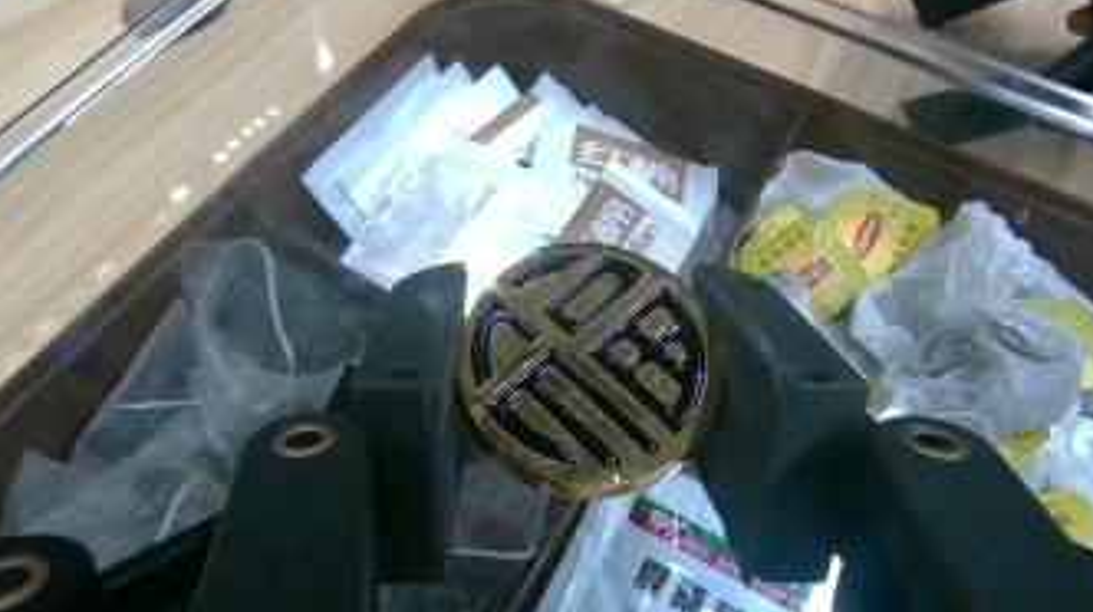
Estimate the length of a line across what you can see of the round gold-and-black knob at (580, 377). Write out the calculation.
Actual size: about 3.4 cm
Opposite edges: (501, 457), (678, 280)
Apparent size = sqrt((678 - 501)^2 + (457 - 280)^2) = 250 px
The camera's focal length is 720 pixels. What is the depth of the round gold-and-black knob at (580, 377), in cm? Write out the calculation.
Distance = focal length * actual size / apparent size = 720 * 3.4 / 250 = 9.8 cm
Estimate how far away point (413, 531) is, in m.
0.077
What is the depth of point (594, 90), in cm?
27.1
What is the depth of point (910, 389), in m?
0.186
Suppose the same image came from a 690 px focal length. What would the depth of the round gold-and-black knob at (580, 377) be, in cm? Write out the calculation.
Distance = focal length * actual size / apparent size = 690 * 3.4 / 250 = 9.4 cm
